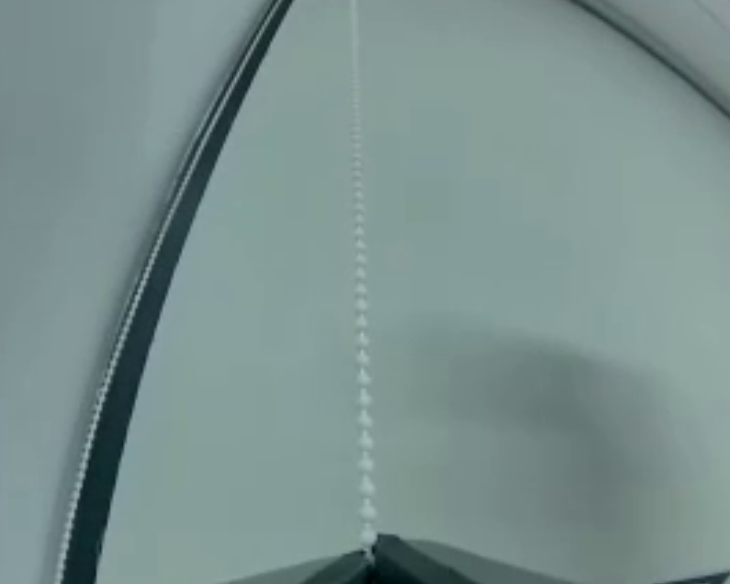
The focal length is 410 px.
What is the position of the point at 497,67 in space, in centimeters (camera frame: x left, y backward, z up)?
(-18.7, -55.7, 32.6)

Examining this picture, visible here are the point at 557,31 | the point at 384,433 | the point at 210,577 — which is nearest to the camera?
the point at 210,577

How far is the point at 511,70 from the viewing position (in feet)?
1.872

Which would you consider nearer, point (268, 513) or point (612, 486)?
point (268, 513)

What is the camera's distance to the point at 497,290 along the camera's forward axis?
347mm

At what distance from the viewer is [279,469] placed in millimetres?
226

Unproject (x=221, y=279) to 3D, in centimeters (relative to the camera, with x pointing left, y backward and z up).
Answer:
(9.7, -27.3, 1.0)

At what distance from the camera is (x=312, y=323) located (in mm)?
278

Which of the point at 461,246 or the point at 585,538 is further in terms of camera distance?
the point at 461,246

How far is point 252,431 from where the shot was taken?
23.2 cm

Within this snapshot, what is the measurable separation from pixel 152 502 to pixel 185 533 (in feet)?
0.082

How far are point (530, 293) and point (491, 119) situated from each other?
0.786ft

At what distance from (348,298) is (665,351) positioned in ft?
1.167

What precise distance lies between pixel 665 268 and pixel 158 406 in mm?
569

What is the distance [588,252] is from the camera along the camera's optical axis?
41.9 centimetres

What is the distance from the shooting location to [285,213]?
0.316 metres

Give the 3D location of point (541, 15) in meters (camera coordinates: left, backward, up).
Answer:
(-0.366, -0.776, 0.594)

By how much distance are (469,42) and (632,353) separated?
48.5 cm

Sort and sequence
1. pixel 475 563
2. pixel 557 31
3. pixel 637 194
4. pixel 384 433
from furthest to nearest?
1. pixel 557 31
2. pixel 637 194
3. pixel 384 433
4. pixel 475 563

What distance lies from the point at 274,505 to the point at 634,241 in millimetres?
501

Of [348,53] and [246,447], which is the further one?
[348,53]

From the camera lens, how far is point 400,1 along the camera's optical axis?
56.9 centimetres

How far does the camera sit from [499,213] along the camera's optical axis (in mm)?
397
